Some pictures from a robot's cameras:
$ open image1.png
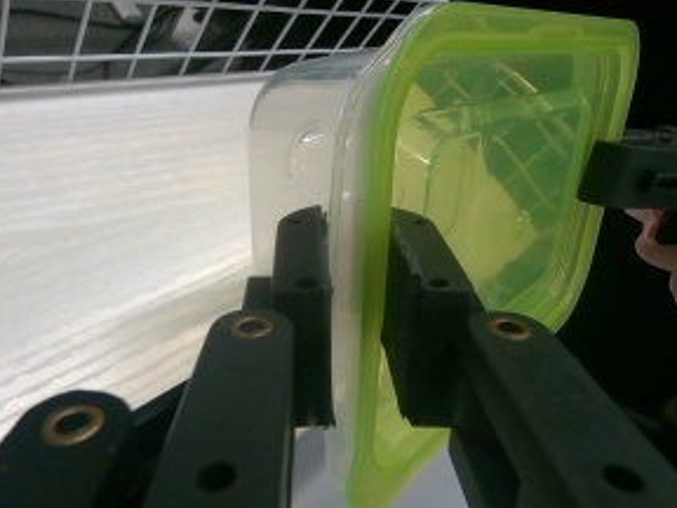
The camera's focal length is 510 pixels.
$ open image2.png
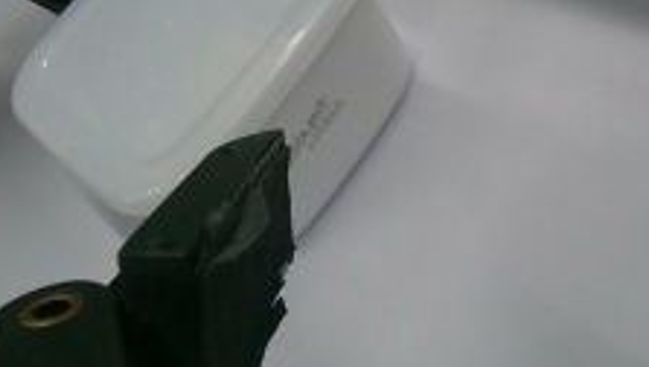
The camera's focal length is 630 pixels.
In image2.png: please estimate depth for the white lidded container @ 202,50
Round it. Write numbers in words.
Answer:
Twenty-one centimetres
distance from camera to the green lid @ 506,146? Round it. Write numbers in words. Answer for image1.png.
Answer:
Eighteen centimetres
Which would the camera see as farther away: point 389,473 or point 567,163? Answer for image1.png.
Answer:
Point 567,163
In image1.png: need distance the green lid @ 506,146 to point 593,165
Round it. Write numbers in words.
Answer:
Four centimetres
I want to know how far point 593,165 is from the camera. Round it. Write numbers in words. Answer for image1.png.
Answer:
Twenty centimetres
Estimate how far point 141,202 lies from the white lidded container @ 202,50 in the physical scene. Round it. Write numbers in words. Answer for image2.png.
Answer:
Five centimetres
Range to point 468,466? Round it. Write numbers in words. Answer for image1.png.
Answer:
Eight centimetres
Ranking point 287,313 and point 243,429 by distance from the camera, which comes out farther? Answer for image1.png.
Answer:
Point 287,313
